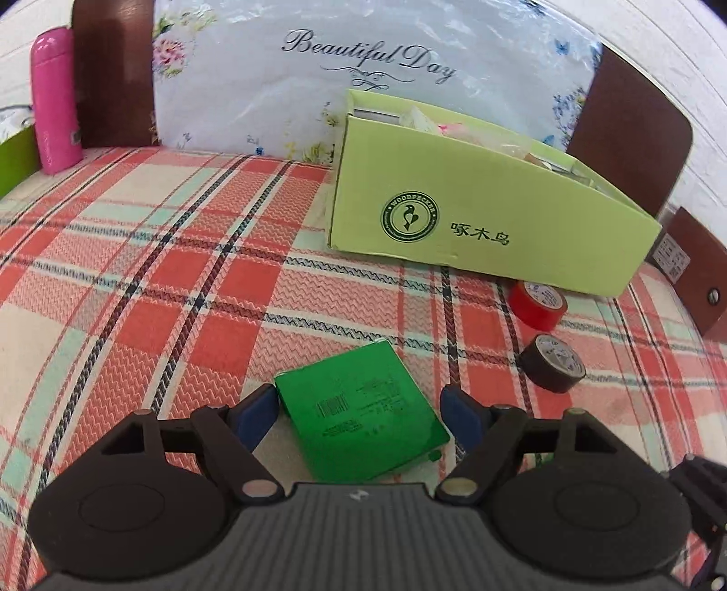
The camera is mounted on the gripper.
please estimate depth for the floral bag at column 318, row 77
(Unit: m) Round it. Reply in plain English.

The camera sees the floral bag at column 318, row 77 at a depth of 0.28 m.

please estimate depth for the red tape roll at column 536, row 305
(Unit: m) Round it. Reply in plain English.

The camera sees the red tape roll at column 536, row 305 at a depth of 0.22 m.

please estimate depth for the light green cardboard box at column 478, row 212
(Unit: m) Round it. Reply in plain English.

The camera sees the light green cardboard box at column 478, row 212 at a depth of 0.20 m.

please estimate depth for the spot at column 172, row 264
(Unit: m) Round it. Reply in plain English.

The camera sees the spot at column 172, row 264 at a depth of 0.20 m.

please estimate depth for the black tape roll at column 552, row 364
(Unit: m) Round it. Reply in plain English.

The camera sees the black tape roll at column 552, row 364 at a depth of 0.18 m.

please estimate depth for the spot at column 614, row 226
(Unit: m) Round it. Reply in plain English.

The camera sees the spot at column 614, row 226 at a depth of 0.20 m.

